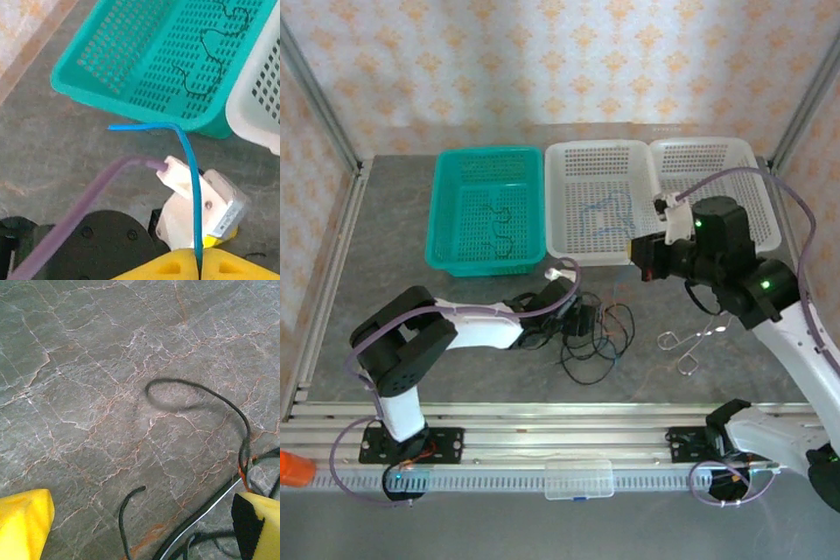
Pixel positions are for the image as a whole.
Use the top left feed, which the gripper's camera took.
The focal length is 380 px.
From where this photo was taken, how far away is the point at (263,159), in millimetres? about 422 millimetres
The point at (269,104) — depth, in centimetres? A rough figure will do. about 38 centimetres
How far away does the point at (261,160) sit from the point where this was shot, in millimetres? about 422 millimetres
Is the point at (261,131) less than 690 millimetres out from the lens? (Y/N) Y
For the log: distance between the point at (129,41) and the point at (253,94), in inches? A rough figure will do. about 11 inches
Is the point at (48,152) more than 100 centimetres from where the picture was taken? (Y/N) N
